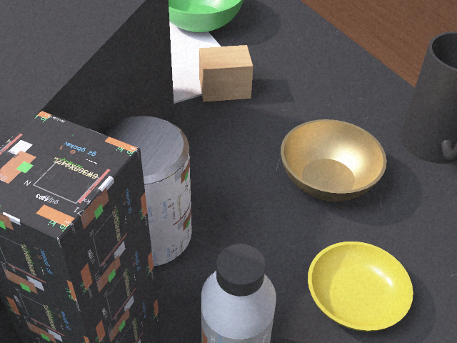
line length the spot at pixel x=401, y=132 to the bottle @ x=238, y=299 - 33 cm
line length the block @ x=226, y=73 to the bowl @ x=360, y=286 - 27 cm
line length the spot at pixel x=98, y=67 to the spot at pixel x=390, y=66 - 181 cm
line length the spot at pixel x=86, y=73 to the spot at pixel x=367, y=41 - 193 cm
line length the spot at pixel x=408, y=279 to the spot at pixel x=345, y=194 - 9 cm
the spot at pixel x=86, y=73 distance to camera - 42 cm
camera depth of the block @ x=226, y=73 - 63 cm
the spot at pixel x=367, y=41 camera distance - 220 cm
